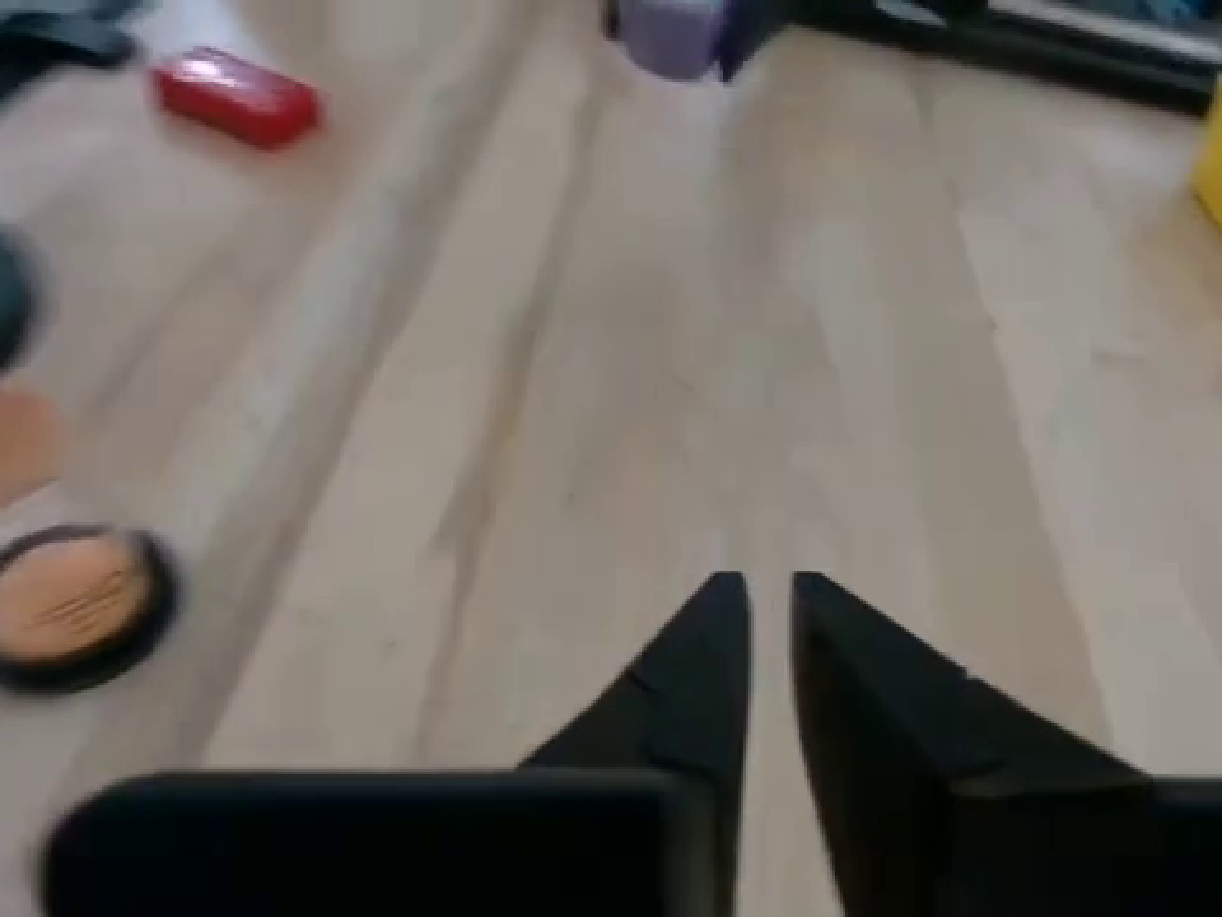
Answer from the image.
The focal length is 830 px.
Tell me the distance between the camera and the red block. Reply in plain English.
I'd estimate 34.3 cm.

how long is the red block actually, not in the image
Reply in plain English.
6.7 cm, roughly.

